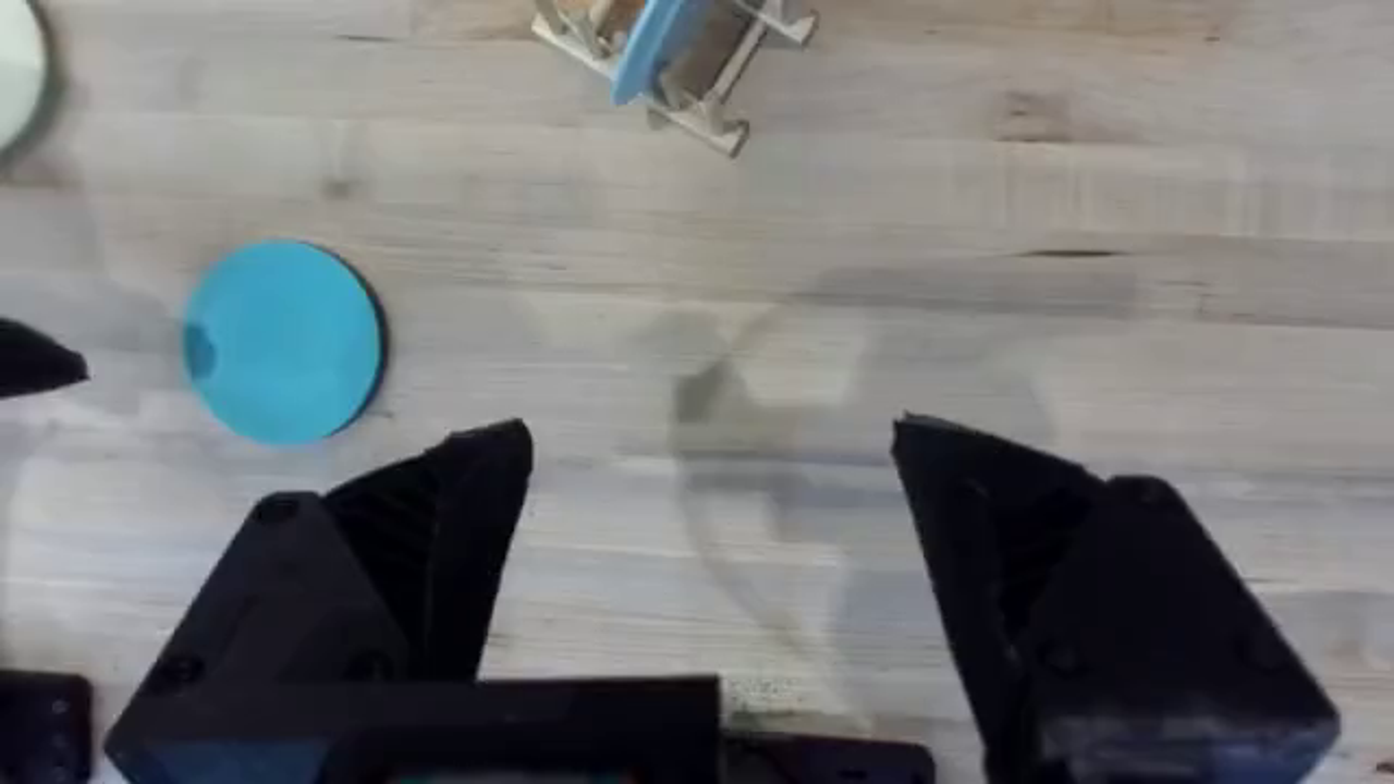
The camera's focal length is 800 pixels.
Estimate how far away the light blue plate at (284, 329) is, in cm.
45.0
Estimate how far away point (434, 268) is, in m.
0.449
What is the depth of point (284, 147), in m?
0.450
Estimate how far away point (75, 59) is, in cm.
45.5
